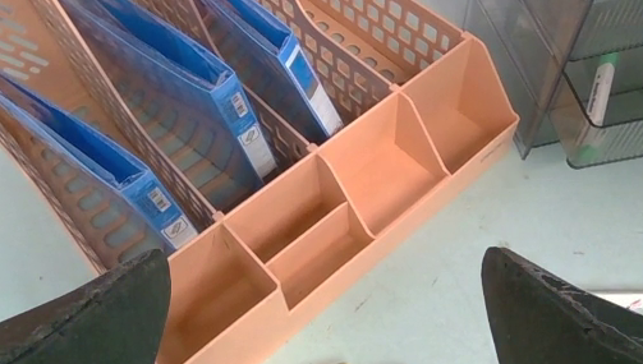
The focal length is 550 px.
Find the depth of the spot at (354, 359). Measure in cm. 38.8 cm
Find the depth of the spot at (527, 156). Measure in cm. 47.2 cm
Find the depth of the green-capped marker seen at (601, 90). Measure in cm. 41.7 cm
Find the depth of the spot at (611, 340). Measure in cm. 8.2 cm
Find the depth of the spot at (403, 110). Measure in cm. 41.1 cm
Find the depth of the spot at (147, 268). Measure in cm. 13.4 cm
